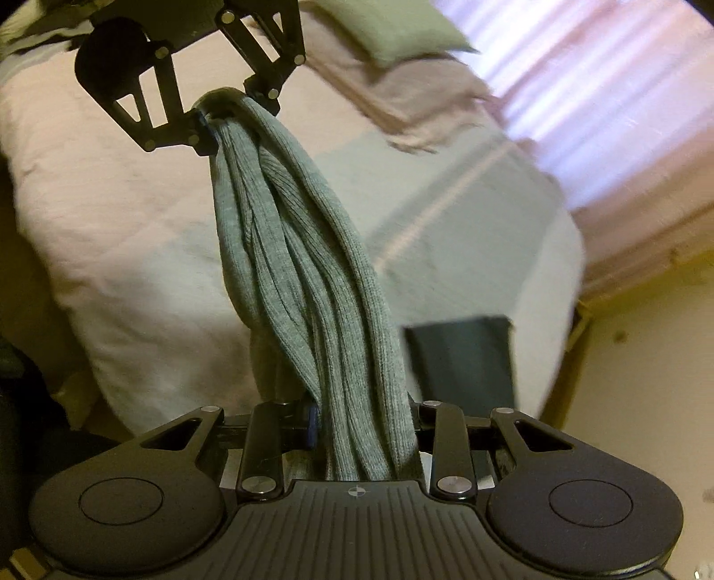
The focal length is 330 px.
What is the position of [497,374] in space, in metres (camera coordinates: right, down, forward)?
(0.289, 0.128, 0.593)

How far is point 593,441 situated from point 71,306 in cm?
194.9

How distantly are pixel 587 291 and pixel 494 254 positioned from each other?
1593 millimetres

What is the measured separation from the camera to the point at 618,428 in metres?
1.15

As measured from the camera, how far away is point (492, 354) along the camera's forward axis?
23.90 inches

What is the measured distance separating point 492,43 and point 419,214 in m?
1.42

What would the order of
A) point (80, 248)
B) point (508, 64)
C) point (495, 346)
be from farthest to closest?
1. point (508, 64)
2. point (495, 346)
3. point (80, 248)

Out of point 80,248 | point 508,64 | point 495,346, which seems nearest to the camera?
point 80,248

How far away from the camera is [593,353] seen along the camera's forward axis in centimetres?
169.1

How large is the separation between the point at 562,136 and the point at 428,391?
1686 millimetres

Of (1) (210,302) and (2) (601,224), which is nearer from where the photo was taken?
(1) (210,302)

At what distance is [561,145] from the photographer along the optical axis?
1.38 metres

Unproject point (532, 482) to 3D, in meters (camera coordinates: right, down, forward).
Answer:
(0.037, 0.035, 0.053)

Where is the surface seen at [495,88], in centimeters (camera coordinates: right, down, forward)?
(79.3, -119.7, 138.7)

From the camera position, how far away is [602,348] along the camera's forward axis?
1.65 m

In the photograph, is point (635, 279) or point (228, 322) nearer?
point (228, 322)

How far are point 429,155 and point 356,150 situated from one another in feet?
0.75

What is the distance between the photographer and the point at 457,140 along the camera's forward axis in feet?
2.90

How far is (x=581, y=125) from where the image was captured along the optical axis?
4.032 ft

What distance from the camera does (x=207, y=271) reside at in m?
0.46

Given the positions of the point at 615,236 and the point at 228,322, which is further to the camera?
the point at 615,236

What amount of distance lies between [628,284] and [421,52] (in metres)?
1.85

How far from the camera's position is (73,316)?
35.4cm
